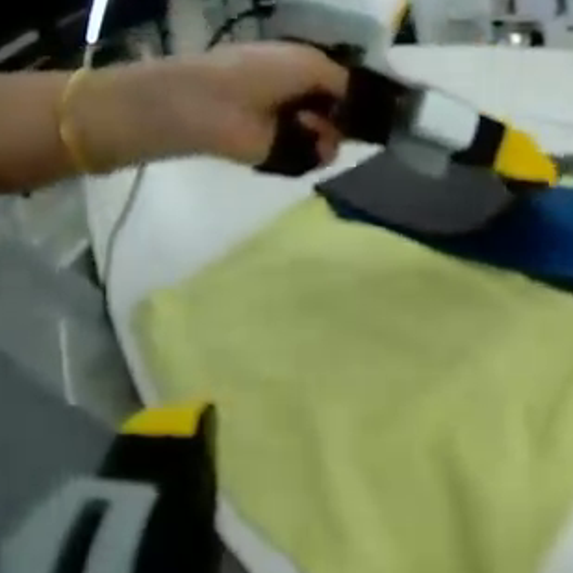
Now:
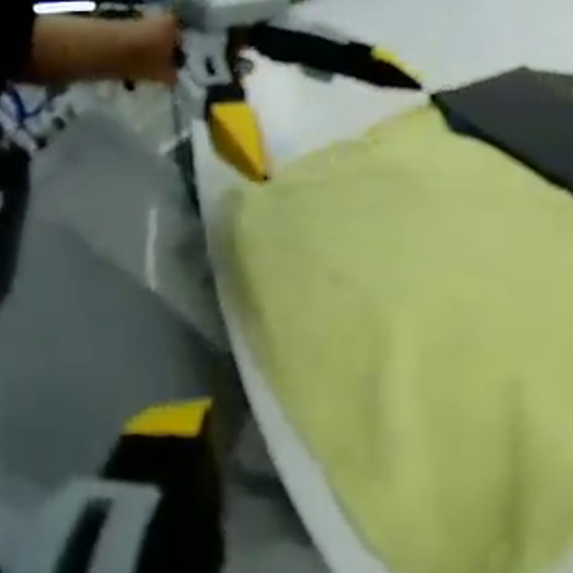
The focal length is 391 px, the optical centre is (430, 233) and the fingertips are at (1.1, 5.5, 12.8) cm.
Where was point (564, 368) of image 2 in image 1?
[484, 416]
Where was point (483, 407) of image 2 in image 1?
[417, 466]
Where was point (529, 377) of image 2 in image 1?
[453, 431]
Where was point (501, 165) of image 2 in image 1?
[391, 243]
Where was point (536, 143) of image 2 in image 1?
[421, 216]
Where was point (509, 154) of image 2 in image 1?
[396, 231]
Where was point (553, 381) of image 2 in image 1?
[476, 430]
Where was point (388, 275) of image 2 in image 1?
[301, 365]
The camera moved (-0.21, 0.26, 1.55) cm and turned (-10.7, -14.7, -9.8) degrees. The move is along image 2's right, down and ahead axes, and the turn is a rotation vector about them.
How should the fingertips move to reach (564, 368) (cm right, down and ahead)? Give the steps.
In image 1: (484, 416)
Lens distortion: too large to triangulate
Depth by eye ≈ 17.7 cm
Right of the camera ≈ 6.6 cm
Down from the camera ≈ 6.6 cm
Offset = (right, down, depth) − fingertips = (6.6, 6.6, 17.7) − (1.1, 5.5, 12.8) = (5.5, 1.1, 4.9) cm
Would closing now pinch that exact spot? no
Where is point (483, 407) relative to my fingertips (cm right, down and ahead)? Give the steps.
In image 1: (417, 466)
Lens distortion: too large to triangulate
Depth by eye ≈ 17.0 cm
Right of the camera ≈ 2.4 cm
Down from the camera ≈ 8.1 cm
Offset = (right, down, depth) − fingertips = (2.4, 8.1, 17.0) − (1.1, 5.5, 12.8) = (1.3, 2.6, 4.2) cm
Would closing now pinch that exact spot? no
